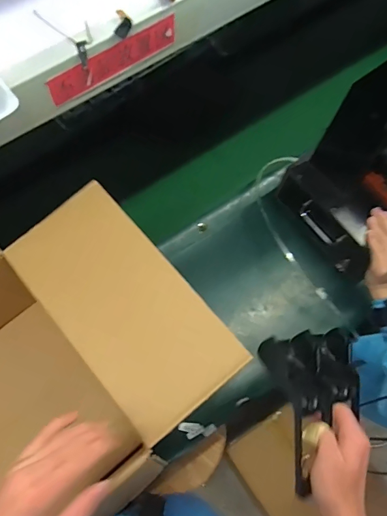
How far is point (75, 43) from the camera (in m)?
0.357
